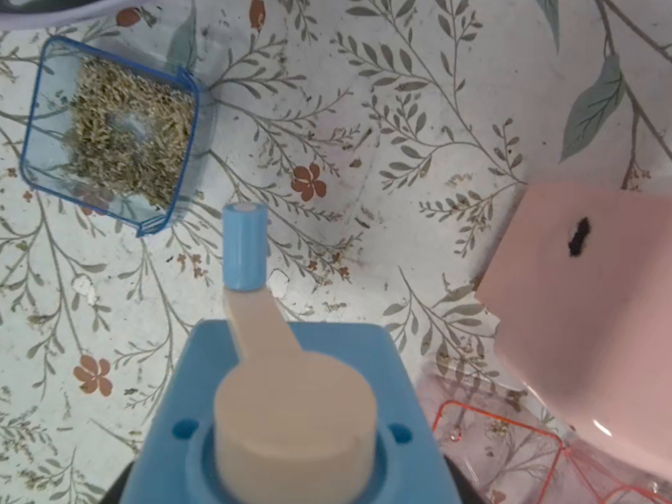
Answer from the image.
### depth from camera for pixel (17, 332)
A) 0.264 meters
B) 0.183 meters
B

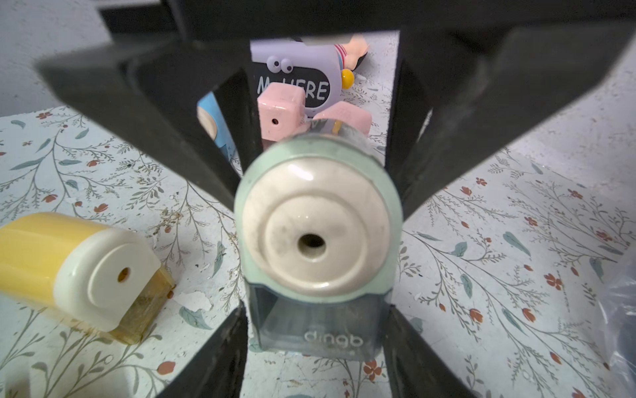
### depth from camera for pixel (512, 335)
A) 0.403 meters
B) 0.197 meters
B

